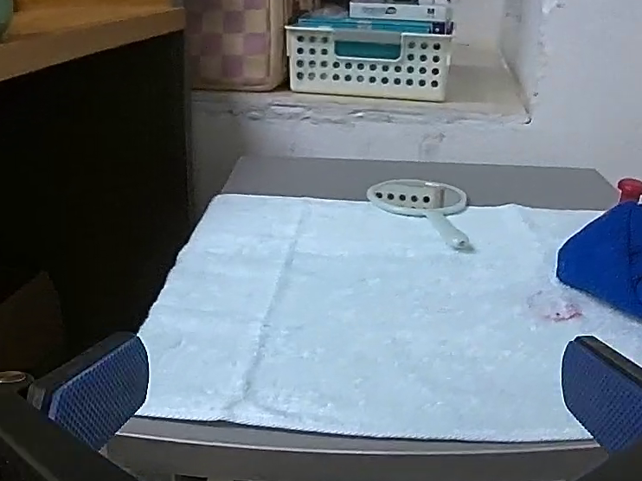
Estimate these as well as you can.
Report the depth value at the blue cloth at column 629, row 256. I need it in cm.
The camera is 38.8 centimetres from the blue cloth at column 629, row 256.

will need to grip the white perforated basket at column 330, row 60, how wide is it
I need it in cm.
About 8.0 centimetres across.

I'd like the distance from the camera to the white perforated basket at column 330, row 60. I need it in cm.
Roughly 76.5 centimetres.

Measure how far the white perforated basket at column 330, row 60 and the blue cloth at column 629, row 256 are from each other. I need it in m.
It comes to 0.472 metres.

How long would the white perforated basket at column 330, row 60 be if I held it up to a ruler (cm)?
19.4 centimetres, roughly.

